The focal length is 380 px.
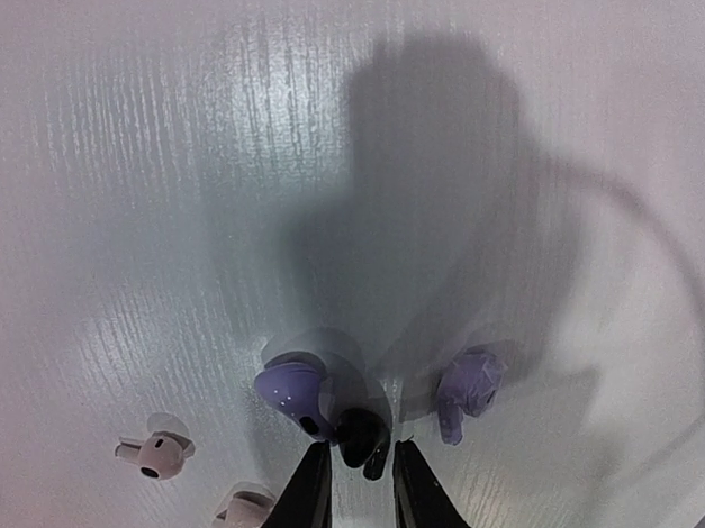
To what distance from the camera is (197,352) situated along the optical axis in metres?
0.099

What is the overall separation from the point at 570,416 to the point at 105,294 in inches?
6.01

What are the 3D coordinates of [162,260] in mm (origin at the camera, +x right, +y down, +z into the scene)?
(-48, -1, 89)

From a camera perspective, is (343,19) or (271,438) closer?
(343,19)

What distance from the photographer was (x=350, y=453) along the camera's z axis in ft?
0.313

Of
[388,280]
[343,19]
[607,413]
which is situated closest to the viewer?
[343,19]

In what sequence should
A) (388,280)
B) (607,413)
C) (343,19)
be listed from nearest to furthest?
(343,19), (388,280), (607,413)

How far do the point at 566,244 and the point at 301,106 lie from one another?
7.3 centimetres

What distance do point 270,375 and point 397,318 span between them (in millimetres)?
35

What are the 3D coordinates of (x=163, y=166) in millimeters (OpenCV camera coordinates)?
(-44, -23, 81)

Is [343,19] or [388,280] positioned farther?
[388,280]

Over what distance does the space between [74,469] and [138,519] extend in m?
0.040

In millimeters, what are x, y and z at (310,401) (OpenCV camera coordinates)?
(-10, 34, 91)

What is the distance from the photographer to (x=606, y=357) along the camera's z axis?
0.102 meters

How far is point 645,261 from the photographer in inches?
3.55

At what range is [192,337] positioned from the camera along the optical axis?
9.7 cm

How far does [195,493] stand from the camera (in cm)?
12.5

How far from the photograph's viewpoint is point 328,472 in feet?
0.300

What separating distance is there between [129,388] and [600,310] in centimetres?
14.7

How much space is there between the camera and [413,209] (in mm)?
85

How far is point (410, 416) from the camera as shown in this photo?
4.21 inches

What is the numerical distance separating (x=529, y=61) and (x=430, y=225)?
0.150ft

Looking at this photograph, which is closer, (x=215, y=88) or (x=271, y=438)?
(x=215, y=88)
